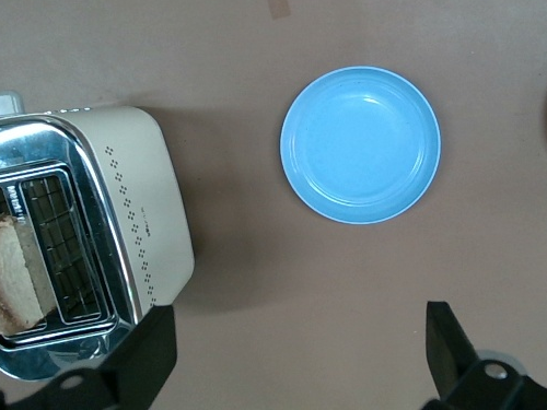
Q1. If this photo were printed on thin paper, held up to a light and viewed from the back, on which side would the toaster be: left or right?
A1. right

Q2. If the camera turned away from the toaster by mistake, from which edge of the view would the toaster leave, right or left?
A2. left

